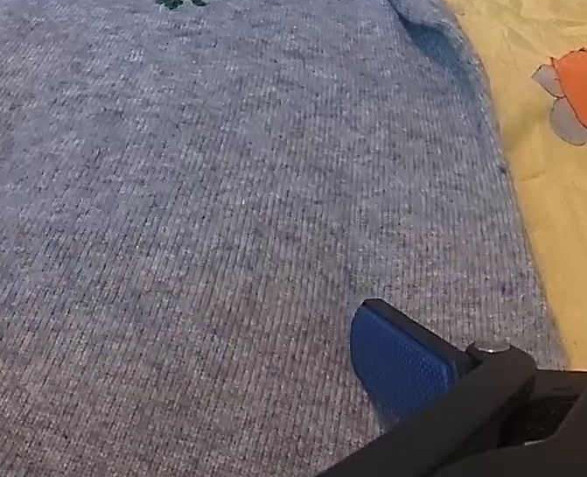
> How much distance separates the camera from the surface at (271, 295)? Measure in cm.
15.7 cm.
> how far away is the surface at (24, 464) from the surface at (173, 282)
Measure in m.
0.057 m.
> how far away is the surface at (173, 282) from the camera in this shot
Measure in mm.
154 mm.
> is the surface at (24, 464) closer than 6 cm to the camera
No.
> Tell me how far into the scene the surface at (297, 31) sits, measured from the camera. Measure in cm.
24.9 cm.
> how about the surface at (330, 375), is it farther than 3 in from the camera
Yes.
